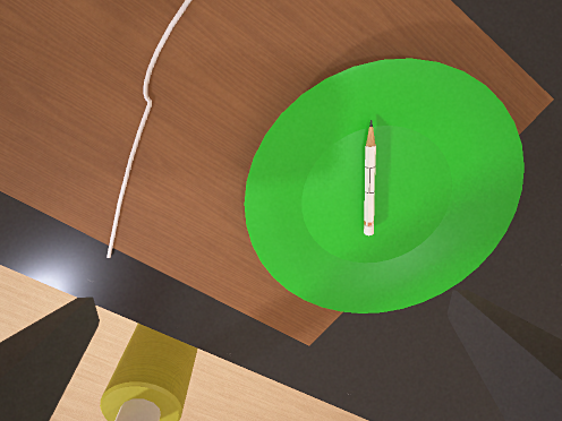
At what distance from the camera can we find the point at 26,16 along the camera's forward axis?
206mm

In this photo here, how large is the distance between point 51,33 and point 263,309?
11.30 inches

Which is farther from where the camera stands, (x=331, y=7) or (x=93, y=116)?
(x=93, y=116)

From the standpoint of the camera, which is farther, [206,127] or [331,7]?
[206,127]

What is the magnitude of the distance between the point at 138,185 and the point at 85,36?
0.112 m

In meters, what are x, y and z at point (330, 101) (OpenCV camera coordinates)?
(0.035, -0.078, 0.224)

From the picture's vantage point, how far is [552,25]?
22.2cm

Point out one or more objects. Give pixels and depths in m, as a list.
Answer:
- plate (419, 186): 0.267 m
- pencil (369, 181): 0.253 m

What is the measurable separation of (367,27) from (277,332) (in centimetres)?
29.1

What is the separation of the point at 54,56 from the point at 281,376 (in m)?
0.372

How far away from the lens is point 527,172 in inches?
10.67

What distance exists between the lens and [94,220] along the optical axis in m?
0.274

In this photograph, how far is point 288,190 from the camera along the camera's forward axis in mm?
260

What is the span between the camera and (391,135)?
0.247 meters

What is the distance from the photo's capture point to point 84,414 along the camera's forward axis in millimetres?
1385

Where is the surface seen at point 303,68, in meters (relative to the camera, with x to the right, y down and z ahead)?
(0.016, -0.104, 0.227)

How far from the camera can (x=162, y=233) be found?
0.928 ft
